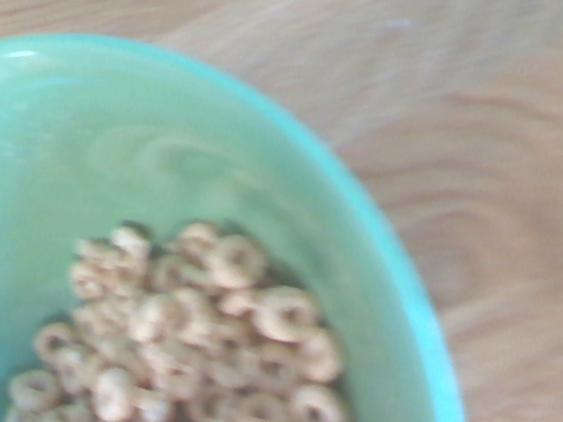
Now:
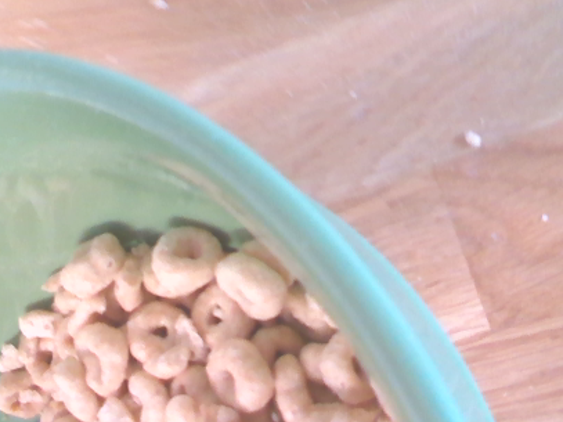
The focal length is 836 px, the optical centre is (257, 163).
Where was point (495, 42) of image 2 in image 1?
[275, 65]
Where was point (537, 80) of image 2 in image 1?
[320, 102]
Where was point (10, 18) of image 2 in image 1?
out of view
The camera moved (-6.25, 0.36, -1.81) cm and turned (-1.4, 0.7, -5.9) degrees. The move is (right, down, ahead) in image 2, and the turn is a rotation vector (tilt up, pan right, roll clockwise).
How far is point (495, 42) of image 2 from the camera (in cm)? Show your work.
In image 1: (275, 65)
Lens distortion: small
Corrected for the turn = (275, 65) rotated by (1.4, -0.7, 5.9) degrees = (276, 46)
Shift in x = 276 - 495 = -219 px
Pixels from centre = 276 - 257 = 19 px
Depth = (focal length · move right - pixels from centre · move ahead) / shift = (836 · (-6.25) - 19 · (-1.81)) / (-219) = (-5225 - (-34.39)) / (-219) = -5190.61 / (-219) = 23.7 cm
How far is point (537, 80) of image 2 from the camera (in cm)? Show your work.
In image 1: (320, 102)
Lens distortion: small
Corrected for the turn = (320, 102) rotated by (1.4, -0.7, 5.9) degrees = (317, 88)
Shift in x = 317 - 537 = -220 px
Pixels from centre = 317 - 257 = 60 px
Depth = (focal length · move right - pixels from centre · move ahead) / shift = (836 · (-6.25) - 60 · (-1.81)) / (-220) = (-5225 - (-108.6)) / (-220) = -5116.4 / (-220) = 23.3 cm
